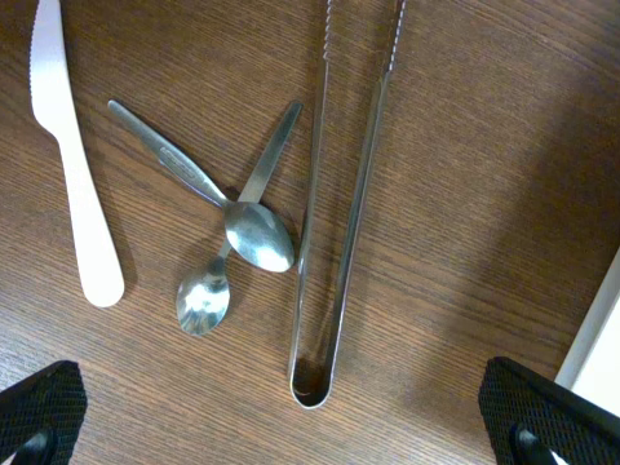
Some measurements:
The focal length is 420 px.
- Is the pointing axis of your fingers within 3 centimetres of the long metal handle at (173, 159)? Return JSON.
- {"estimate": false}
